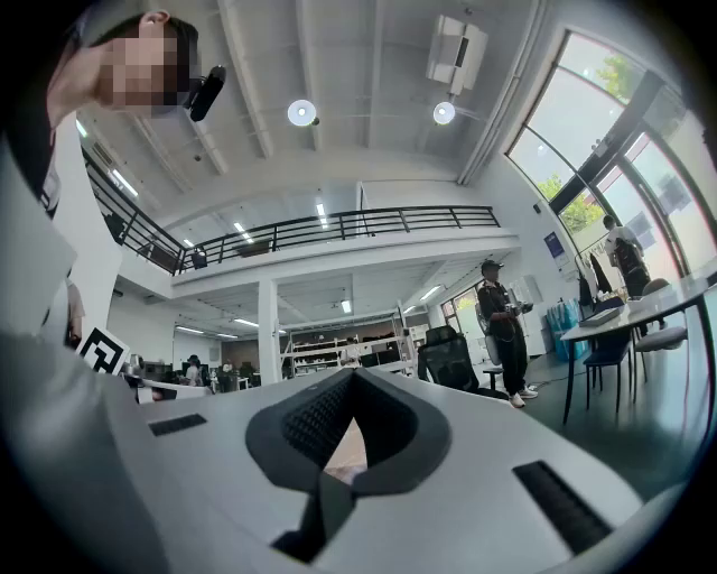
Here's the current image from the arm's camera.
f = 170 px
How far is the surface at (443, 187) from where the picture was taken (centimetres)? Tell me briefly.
It's 388 centimetres away.

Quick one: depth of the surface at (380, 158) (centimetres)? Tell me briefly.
Looks like 394 centimetres.

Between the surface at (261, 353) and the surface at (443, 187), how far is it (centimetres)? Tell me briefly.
Roughly 541 centimetres in a straight line.

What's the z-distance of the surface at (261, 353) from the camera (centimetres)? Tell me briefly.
About 213 centimetres from the camera.

